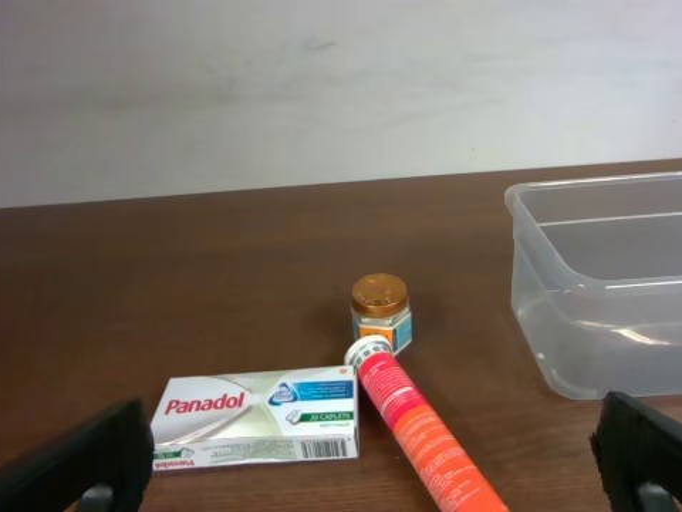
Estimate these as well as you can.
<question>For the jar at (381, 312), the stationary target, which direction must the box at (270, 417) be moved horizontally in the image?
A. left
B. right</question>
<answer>B.</answer>
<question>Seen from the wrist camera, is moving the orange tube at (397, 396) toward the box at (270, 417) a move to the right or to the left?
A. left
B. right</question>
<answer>A.</answer>
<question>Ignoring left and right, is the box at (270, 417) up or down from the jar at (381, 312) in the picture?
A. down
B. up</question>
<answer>A.</answer>
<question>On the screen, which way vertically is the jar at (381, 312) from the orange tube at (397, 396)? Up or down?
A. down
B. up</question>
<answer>B.</answer>
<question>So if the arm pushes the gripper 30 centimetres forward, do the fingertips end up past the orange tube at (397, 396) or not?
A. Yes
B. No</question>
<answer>A.</answer>
